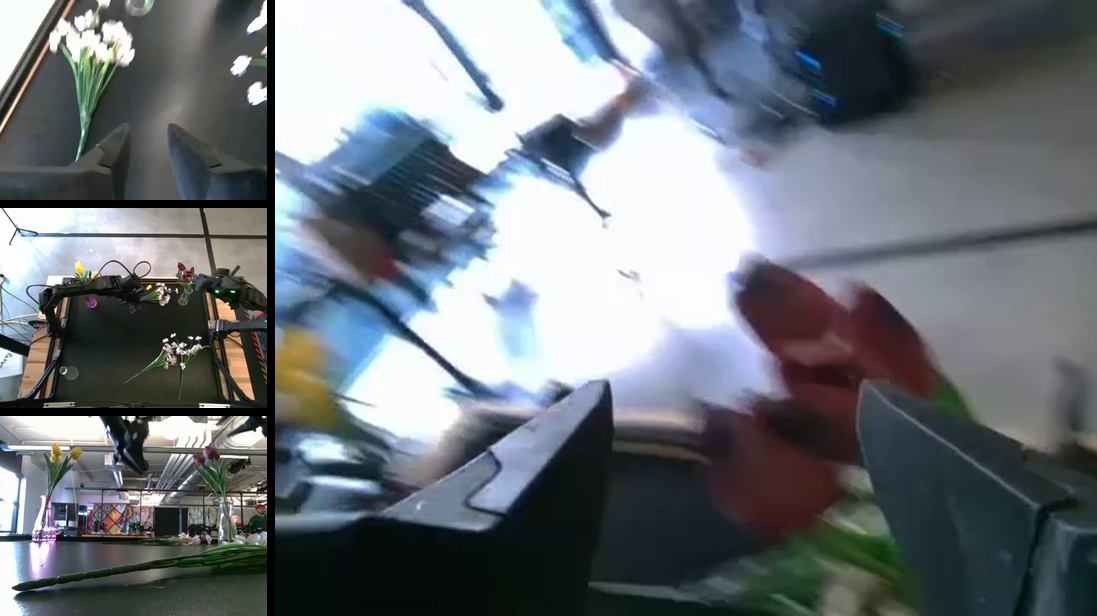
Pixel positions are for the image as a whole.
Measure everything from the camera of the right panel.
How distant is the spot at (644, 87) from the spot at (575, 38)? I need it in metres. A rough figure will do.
0.59 m.
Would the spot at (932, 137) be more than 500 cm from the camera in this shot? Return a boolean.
False
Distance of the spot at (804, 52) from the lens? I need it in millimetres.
2723 mm.
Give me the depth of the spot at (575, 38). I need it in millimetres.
3810 mm.
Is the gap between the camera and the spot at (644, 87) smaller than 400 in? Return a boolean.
True
